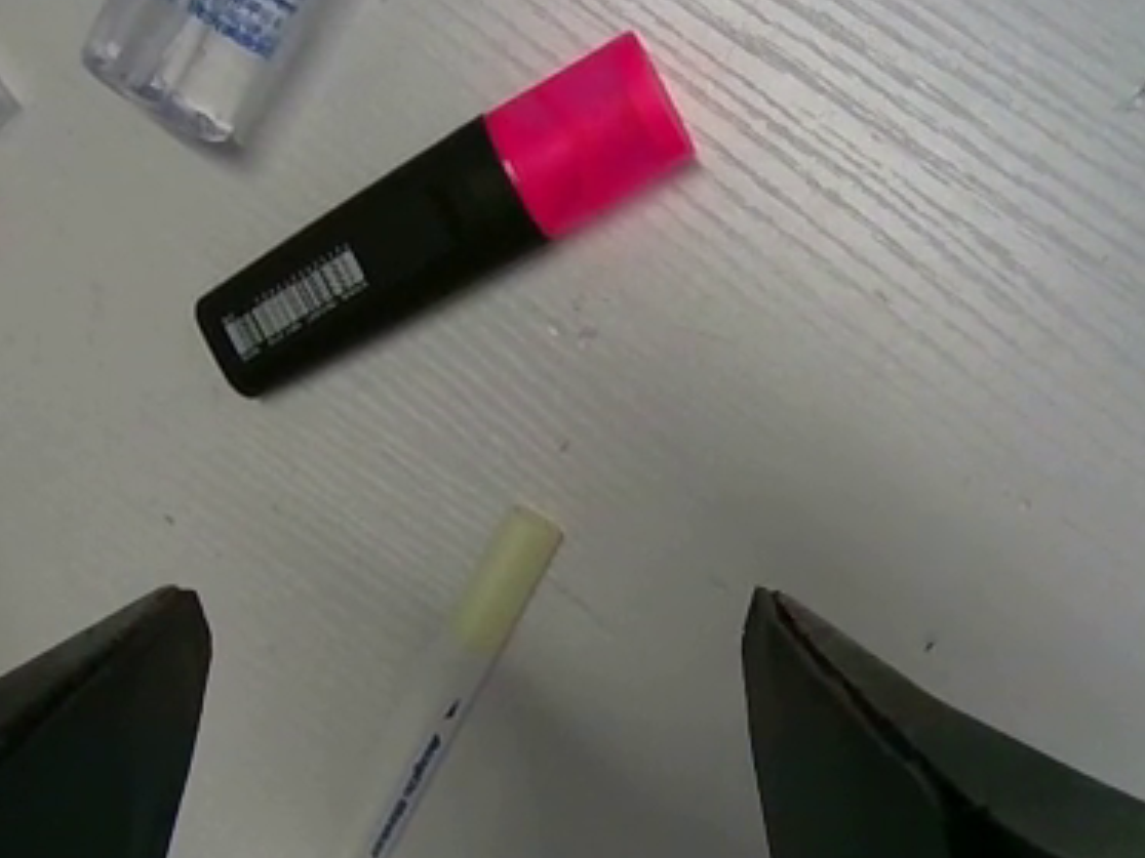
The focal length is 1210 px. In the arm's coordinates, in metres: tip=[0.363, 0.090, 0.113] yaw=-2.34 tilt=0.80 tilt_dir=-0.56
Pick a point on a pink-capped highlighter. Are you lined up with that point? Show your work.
Pink-capped highlighter: pixel (540, 167)
Going straight down, the gripper lands at: (599, 516)
Gap right in the picture ≈ -0.010 m
Gap up in the picture ≈ 0.067 m
Picture right, in the arm's axes = (cos(yaw), sin(yaw)) = (cos(-2.34), sin(-2.34)) = (-0.696, -0.718)
Picture up, in the arm's axes = (-sin(yaw), cos(yaw)) = (0.718, -0.696)
Move = gap right · picture right + gap up · picture up = -0.010 · (-0.696, -0.718) + 0.067 · (0.718, -0.696) = (0.055, -0.039) m
Goal = tip + move = (0.363, 0.090) + (0.055, -0.039) = (0.418, 0.051) m
Distance to move = √(0.055² + (-0.039)²) = 0.067 m
Lined up (within 0.02 m)? 0.067 ≥ 0.02, so no
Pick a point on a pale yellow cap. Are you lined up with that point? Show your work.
Pale yellow cap: pixel (512, 567)
Going straight down, the gripper lands at: (599, 516)
Gap right in the picture ≈ -0.018 m
Gap up in the picture ≈ -0.012 m
Picture right, in the arm's axes = (cos(yaw), sin(yaw)) = (cos(-2.34), sin(-2.34)) = (-0.696, -0.718)
Picture up, in the arm's axes = (-sin(yaw), cos(yaw)) = (0.718, -0.696)
Move = gap right · picture right + gap up · picture up = -0.018 · (-0.696, -0.718) + (-0.012) · (0.718, -0.696) = (0.004, 0.021) m
Goal = tip + move = (0.363, 0.090) + (0.004, 0.021) = (0.367, 0.111) m
Distance to move = √(0.004² + 0.021²) = 0.021 m
Lined up (within 0.02 m)? 0.021 ≥ 0.02, so no
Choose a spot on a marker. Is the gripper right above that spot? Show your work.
Marker: pixel (450, 675)
Going straight down, the gripper lands at: (599, 516)
Gap right in the picture ≈ -0.032 m
Gap up in the picture ≈ -0.036 m
Picture right, in the arm's axes = (cos(yaw), sin(yaw)) = (cos(-2.34), sin(-2.34)) = (-0.696, -0.718)
Picture up, in the arm's axes = (-sin(yaw), cos(yaw)) = (0.718, -0.696)
Move = gap right · picture right + gap up · picture up = -0.032 · (-0.696, -0.718) + (-0.036) · (0.718, -0.696) = (-0.004, 0.048) m
Goal = tip + move = (0.363, 0.090) + (-0.004, 0.048) = (0.359, 0.138) m
Distance to move = √((-0.004)² + 0.048²) = 0.048 m
Lined up (within 0.02 m)? 0.048 ≥ 0.02, so no
